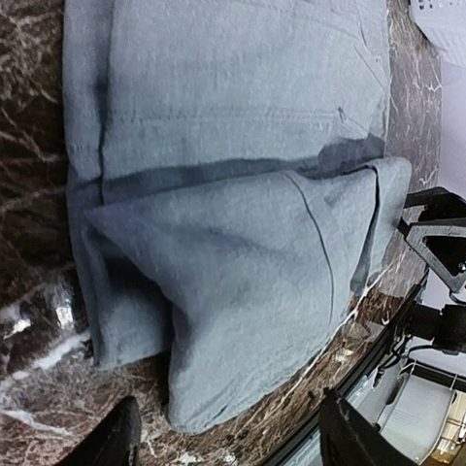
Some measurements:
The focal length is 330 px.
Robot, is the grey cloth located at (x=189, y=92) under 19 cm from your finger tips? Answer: Yes
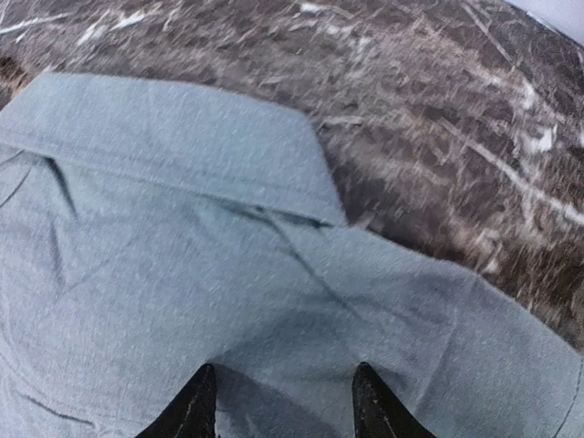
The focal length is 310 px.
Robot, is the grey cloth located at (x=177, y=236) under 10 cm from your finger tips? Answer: Yes
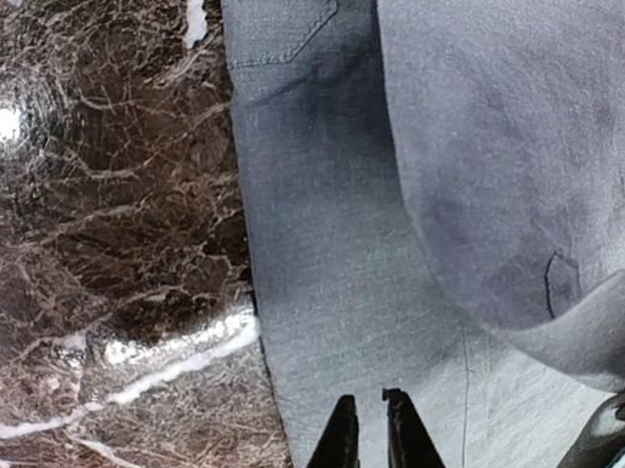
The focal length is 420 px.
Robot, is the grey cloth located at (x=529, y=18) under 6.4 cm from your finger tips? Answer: No
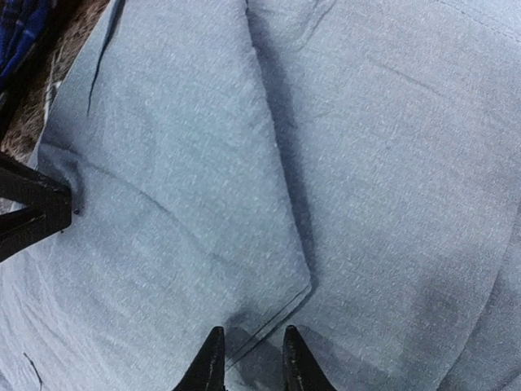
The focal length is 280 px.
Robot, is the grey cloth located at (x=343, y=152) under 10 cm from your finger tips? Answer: Yes
